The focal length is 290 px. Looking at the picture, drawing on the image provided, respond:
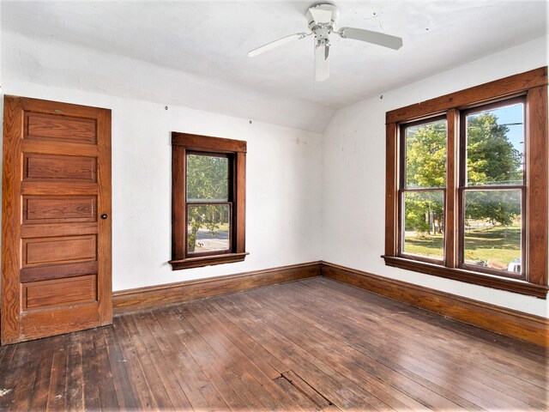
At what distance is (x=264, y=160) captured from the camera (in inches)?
178

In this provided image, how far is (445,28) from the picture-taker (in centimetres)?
250

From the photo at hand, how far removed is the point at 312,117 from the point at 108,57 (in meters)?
2.87

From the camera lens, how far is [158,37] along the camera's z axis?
2621mm

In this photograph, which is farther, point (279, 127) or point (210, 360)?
point (279, 127)

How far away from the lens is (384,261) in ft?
13.2

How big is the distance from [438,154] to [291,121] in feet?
7.04

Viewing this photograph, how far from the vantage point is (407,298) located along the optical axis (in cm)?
371

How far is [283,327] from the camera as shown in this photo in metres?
3.04

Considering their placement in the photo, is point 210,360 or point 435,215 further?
point 435,215

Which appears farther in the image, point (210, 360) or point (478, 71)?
point (478, 71)

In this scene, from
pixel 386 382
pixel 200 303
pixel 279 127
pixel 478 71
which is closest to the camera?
pixel 386 382

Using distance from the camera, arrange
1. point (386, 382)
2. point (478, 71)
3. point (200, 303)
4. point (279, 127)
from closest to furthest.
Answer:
point (386, 382) → point (478, 71) → point (200, 303) → point (279, 127)

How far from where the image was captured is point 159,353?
2520 millimetres

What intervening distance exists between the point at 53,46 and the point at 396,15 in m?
3.04

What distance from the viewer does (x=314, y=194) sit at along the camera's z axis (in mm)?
5070

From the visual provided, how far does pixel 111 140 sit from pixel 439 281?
4019 mm

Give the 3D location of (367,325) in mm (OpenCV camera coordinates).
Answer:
(976, 1255, 3082)

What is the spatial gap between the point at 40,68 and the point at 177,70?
1276mm

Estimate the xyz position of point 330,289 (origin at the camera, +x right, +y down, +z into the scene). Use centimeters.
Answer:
(83, 123, 432)

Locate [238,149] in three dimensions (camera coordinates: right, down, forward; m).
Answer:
(-0.52, -0.80, 4.20)

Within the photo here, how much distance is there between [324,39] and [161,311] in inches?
129

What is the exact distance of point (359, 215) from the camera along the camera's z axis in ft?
14.5
